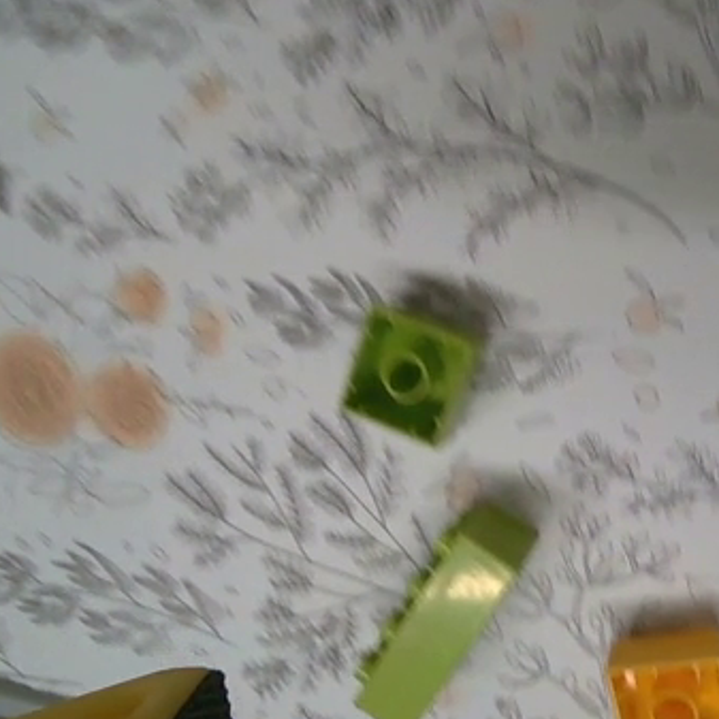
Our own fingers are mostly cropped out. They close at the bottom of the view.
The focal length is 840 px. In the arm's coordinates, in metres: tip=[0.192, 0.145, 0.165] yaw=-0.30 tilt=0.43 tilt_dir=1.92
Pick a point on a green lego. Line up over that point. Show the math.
Green lego: pixel (455, 596)
Going straight down, the gripper lands at: (621, 453)
Error right in the image ≈ -0.042 m
Error up in the image ≈ -0.035 m
Image right, in the arm's axes = (cos(yaw), sin(yaw)) = (cos(-0.30), sin(-0.30)) = (0.955, -0.296)
Image up, in the arm's axes = (-sin(yaw), cos(yaw)) = (0.296, 0.955)
Move = error right · image right + error up · image up = -0.042 · (0.955, -0.296) + (-0.035) · (0.296, 0.955) = (-0.050, -0.021) m
New position = tip + move = (0.192, 0.145) + (-0.050, -0.021) = (0.142, 0.124) m
Distance to move = √((-0.050)² + (-0.021)²) = 0.054 m
Already lined up (within 0.02 m)? 0.054 ≥ 0.02, so no
